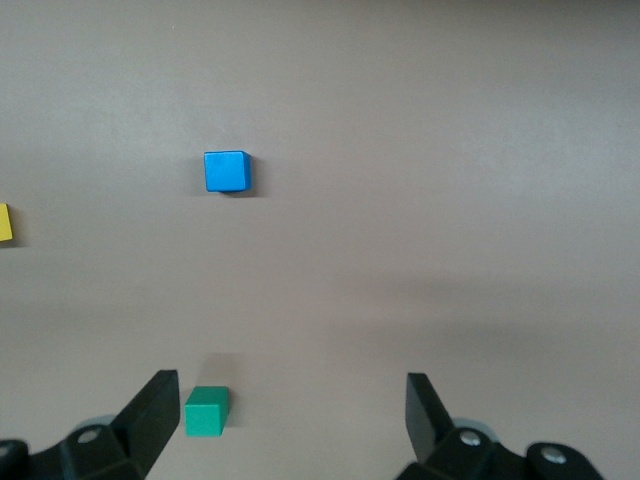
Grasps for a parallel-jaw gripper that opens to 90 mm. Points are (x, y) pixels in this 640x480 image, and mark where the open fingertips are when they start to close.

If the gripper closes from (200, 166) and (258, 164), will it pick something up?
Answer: Yes

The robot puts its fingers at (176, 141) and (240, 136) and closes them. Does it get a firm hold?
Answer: No

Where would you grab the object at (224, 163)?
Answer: [[202, 172], [257, 172]]

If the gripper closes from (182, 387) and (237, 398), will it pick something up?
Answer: Yes

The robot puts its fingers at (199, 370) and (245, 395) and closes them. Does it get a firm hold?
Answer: No

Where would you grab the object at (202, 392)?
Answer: [[185, 407], [233, 408]]

